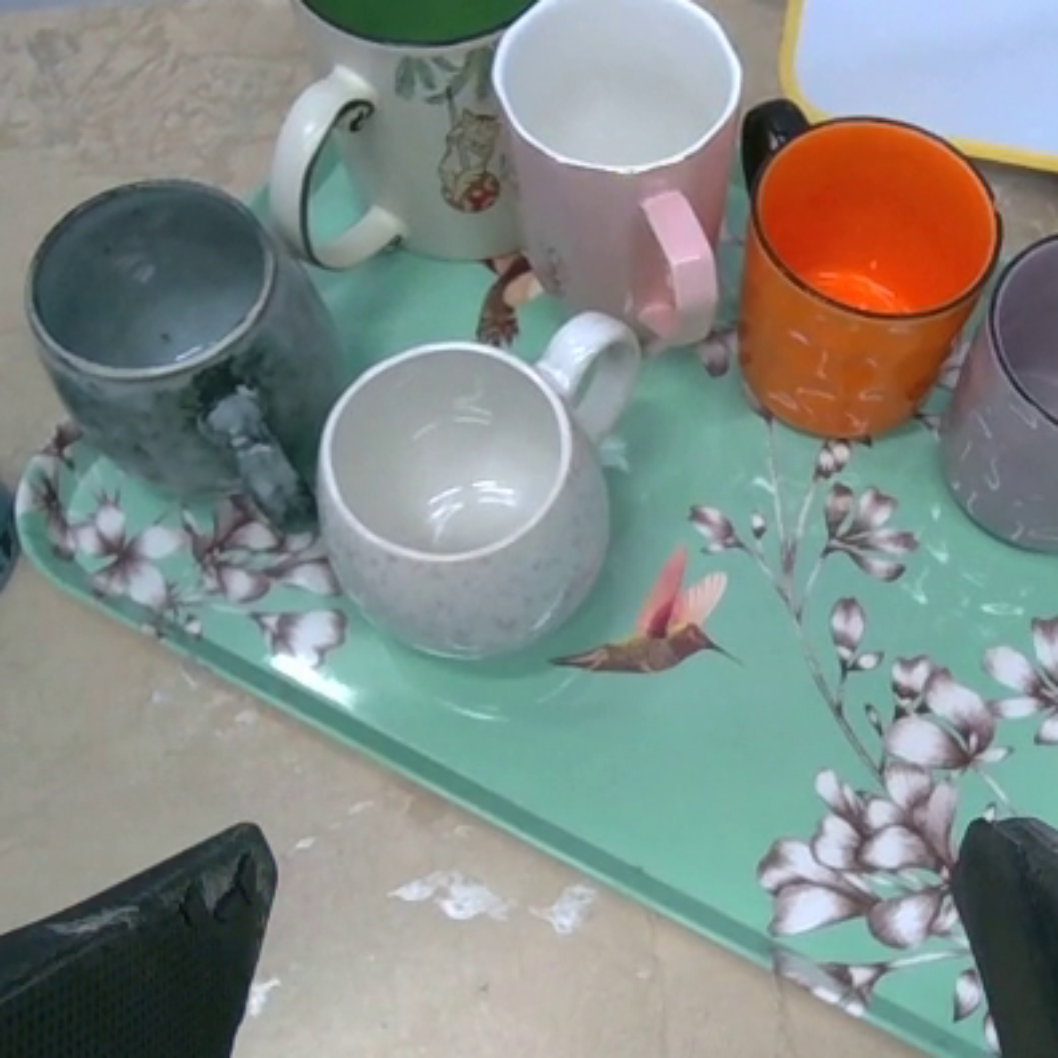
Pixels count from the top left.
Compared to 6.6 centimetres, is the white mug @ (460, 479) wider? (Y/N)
Y
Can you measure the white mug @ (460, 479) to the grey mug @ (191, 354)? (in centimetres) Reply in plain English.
A straight line from the white mug @ (460, 479) to the grey mug @ (191, 354) would be 9.6 centimetres long.
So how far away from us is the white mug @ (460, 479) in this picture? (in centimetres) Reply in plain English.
The white mug @ (460, 479) sits 40.0 centimetres from the camera.
